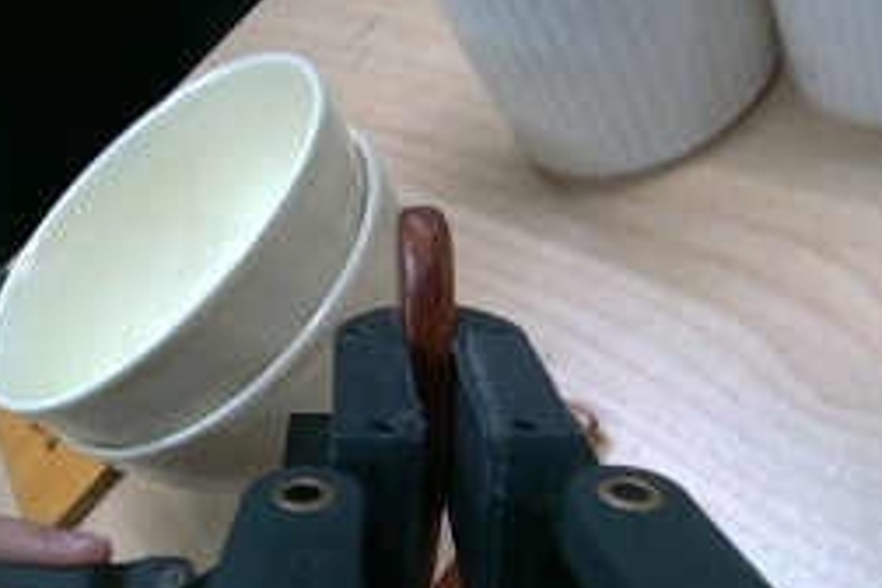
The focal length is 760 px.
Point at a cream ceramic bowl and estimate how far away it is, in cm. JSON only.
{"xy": [176, 267], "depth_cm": 26.0}
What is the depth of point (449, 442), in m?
0.096
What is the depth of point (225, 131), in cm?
24.5
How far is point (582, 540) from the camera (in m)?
0.065
